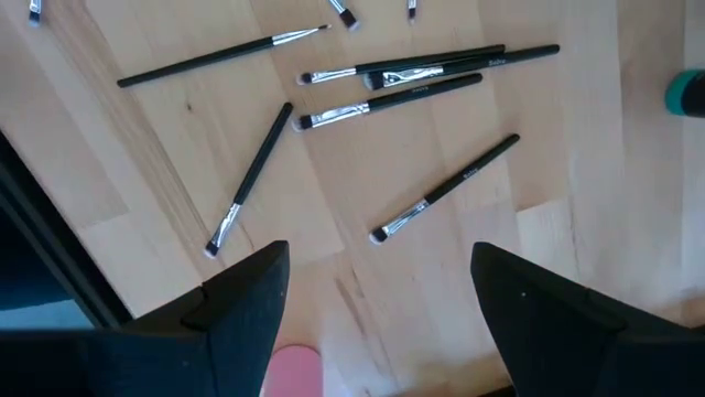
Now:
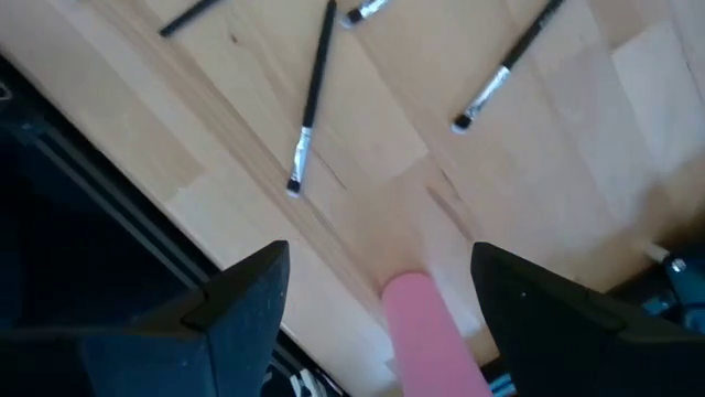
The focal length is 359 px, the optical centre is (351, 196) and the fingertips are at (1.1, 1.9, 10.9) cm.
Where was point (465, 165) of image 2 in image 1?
[373, 270]
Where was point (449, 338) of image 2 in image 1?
out of view
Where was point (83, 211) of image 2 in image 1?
out of view
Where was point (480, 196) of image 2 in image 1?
[381, 298]
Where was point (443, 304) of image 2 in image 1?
[321, 382]
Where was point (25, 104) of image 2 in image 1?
out of view
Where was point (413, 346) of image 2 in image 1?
out of view
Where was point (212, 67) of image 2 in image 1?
[161, 126]
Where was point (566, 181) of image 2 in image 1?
[457, 304]
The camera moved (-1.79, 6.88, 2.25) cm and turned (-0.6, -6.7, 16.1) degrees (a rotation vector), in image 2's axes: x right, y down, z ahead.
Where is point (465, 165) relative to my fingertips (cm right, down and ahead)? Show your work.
In image 1: (373, 270)
Lens distortion: small
With the camera's turn undone = (373, 270) rotated by (0.6, 6.7, -16.1) degrees = (435, 252)
Disparity in y = 252 - 165 = 87 px
Pixels from centre = 252 - 196 = 56 px
Depth = (focal length * move down - pixels from centre * move ahead) / disparity = (359 * 6.88 - 56 * 2.25) / 87 = (2469.92 - 126) / 87 = 2343.92 / 87 = 26.9 cm
Right of the camera = (x - centre x) * depth / focal length = (465 - 351) * 26.9 / 359 = 8.5 cm
Down from the camera = (y - centre y) * depth / focal length = (165 - 196) * 26.9 / 359 = -2.3 cm
From the fingertips = (right, down, depth) - fingertips = (8.5, -2.3, 26.9) - (1.1, 1.9, 10.9) = (7.4, -4.2, 16.0) cm
Between the fingers? no
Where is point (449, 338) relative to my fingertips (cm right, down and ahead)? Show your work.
In image 1: out of view, so can't triangulate
Depth by eye: about 23.2 cm
Right of the camera = (x - centre x) * depth / focal length = (449 - 351) * 23.2 / 359 = 6.3 cm
Down from the camera = (y - centre y) * depth / focal length = (338 - 196) * 23.2 / 359 = 9.2 cm
From the fingertips = (right, down, depth) - fingertips = (6.3, 9.2, 23.2) - (1.1, 1.9, 10.9) = (5.2, 7.3, 12.3) cm
Between the fingers? no
